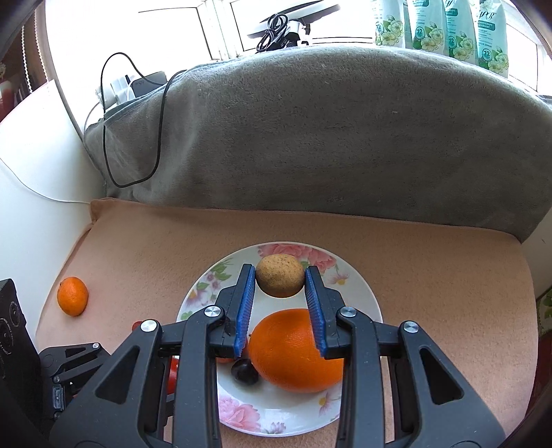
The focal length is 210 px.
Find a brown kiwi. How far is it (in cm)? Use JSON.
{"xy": [280, 280], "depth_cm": 11.2}
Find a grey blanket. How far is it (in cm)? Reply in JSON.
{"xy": [311, 138], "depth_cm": 17.0}
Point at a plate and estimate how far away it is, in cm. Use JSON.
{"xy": [362, 296], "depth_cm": 15.6}
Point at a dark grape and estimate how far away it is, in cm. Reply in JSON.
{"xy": [244, 371], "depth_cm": 13.7}
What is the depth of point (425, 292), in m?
0.159
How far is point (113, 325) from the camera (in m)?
0.201
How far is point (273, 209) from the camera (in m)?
0.257
